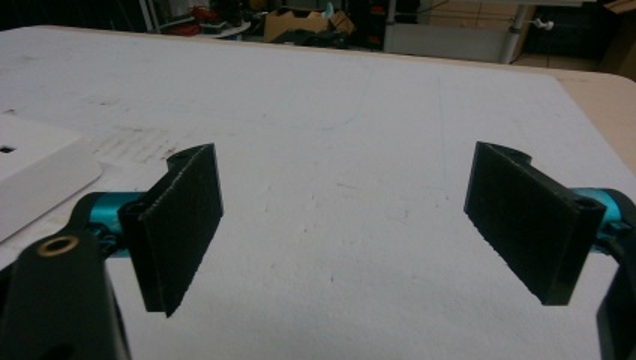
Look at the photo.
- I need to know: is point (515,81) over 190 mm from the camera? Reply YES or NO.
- YES
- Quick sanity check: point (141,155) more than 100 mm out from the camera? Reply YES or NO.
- YES
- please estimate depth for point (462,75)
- 363 mm
